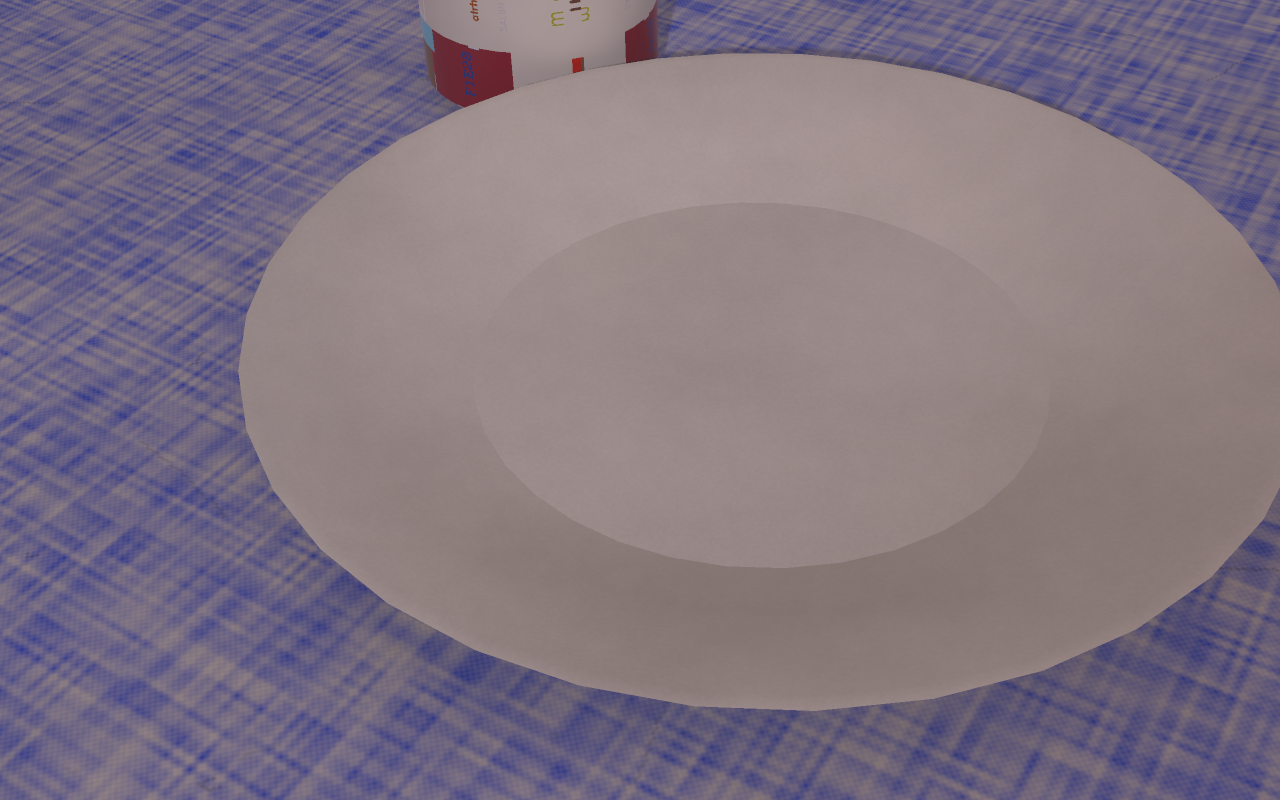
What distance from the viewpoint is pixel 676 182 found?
0.39 m

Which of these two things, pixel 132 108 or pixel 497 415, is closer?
pixel 497 415

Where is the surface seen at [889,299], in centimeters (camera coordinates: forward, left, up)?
(35.7, -5.8, 2.3)

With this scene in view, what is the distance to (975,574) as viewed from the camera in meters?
0.28

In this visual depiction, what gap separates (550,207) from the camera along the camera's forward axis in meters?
0.38

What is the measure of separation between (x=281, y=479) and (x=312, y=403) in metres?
0.03

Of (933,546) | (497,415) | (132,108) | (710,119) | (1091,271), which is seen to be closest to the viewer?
(933,546)

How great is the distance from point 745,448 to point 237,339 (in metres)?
0.12

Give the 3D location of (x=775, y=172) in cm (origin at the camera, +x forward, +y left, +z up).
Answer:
(39.3, -3.5, 5.9)

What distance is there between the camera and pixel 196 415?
1.107 ft

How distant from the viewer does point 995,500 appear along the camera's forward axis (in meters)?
0.30

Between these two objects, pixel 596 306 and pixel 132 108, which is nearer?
pixel 596 306

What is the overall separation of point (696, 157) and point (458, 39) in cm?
7.4

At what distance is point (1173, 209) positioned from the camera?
1.164ft

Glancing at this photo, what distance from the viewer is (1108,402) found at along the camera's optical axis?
32.0 centimetres

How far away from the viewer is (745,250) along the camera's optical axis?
1.224ft

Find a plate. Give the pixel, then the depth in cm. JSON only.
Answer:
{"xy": [768, 381], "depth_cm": 33.5}

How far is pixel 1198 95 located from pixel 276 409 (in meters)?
0.28
